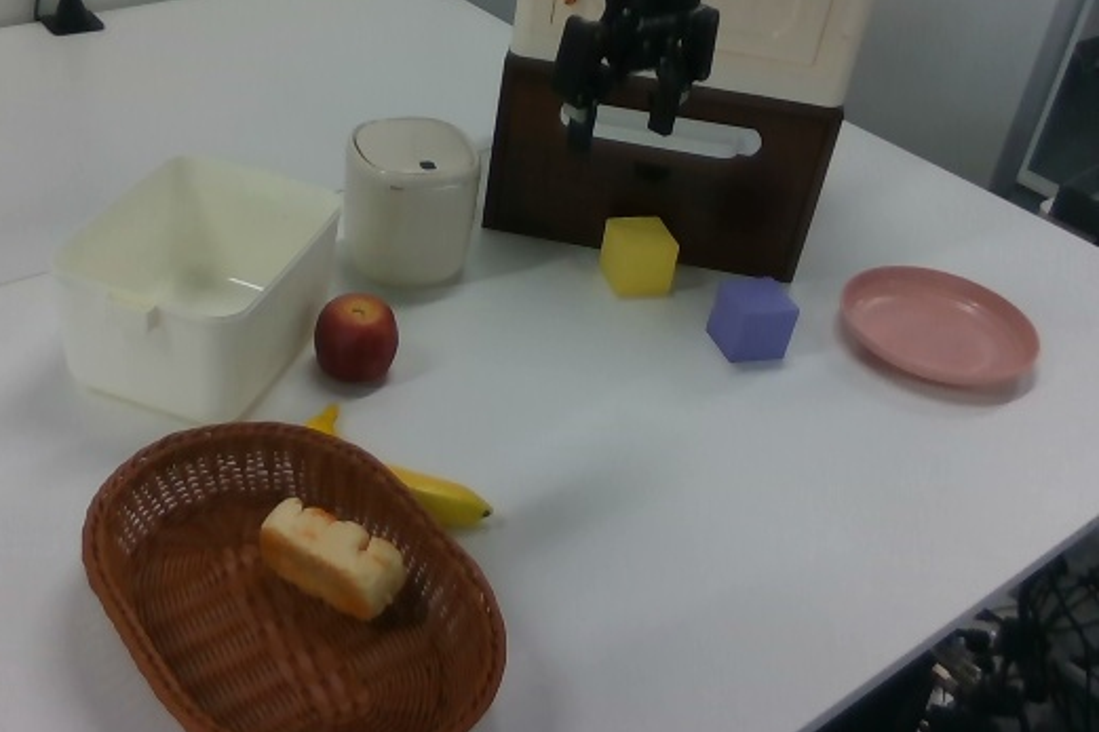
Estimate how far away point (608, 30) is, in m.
0.938
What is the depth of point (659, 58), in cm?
97.6
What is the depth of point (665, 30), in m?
0.963
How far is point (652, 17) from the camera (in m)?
0.950
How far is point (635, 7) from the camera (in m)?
0.925
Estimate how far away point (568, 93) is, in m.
0.942
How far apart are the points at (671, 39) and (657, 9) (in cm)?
4.6
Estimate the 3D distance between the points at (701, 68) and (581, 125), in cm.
12.0
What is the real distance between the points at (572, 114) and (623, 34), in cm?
7.1
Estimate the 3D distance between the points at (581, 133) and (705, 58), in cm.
12.5
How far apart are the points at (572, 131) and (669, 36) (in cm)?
10.0
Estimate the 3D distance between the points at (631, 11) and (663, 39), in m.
0.042
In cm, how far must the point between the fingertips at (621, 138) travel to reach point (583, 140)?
5.0
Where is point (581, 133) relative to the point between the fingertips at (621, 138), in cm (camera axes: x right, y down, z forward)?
-3.6, 0.1, -4.1
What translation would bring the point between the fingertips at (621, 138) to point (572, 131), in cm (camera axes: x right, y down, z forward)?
-4.2, -0.1, -3.6
